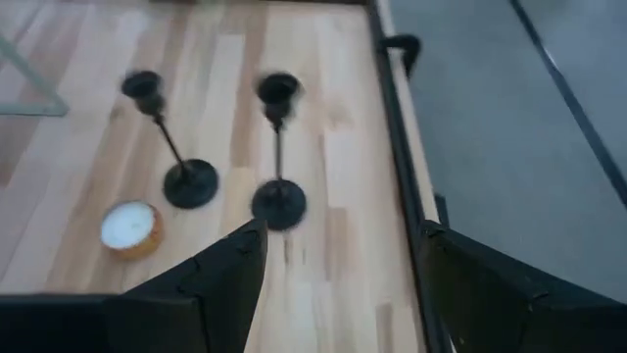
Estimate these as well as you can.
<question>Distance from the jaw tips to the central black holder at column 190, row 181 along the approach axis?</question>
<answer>That'd be 26.3 cm.</answer>
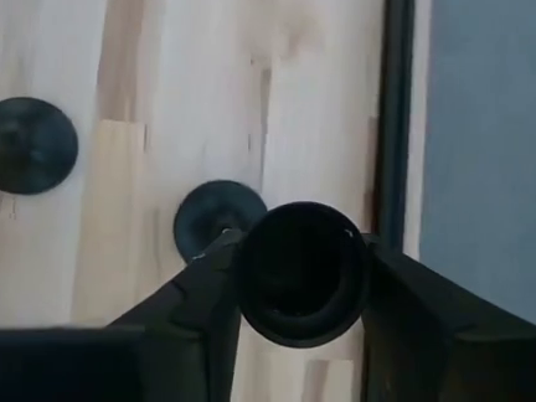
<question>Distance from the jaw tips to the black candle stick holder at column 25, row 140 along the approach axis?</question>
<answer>That'd be 16.3 cm.</answer>
